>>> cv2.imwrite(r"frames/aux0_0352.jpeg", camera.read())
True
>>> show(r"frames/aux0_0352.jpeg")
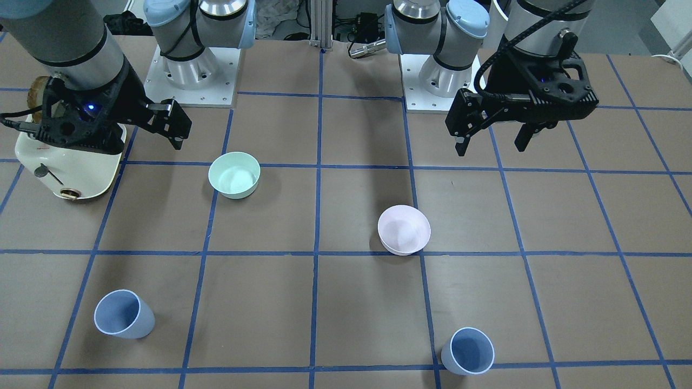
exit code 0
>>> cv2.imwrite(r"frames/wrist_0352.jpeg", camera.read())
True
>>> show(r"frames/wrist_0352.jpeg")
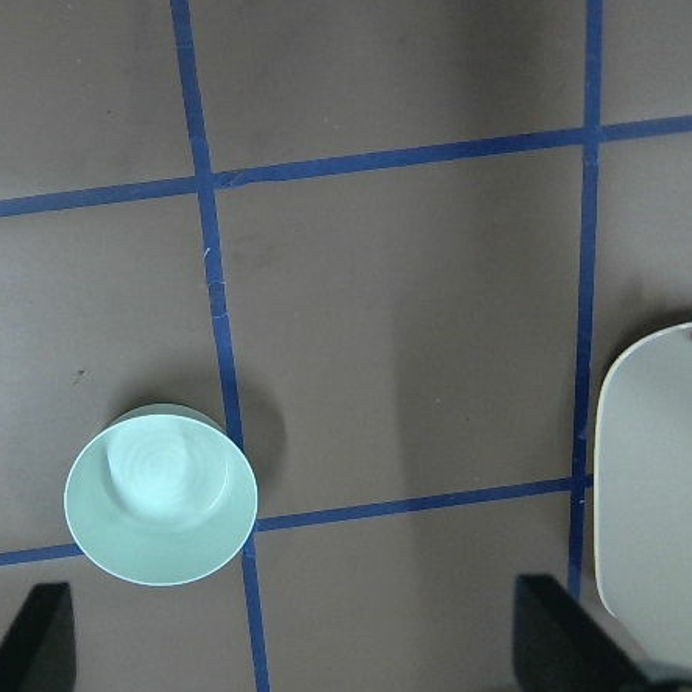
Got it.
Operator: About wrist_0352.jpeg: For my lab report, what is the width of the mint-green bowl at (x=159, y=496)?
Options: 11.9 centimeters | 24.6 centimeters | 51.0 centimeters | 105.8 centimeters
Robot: 11.9 centimeters
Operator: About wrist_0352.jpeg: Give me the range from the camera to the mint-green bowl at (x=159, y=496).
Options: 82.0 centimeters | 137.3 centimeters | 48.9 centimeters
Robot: 48.9 centimeters
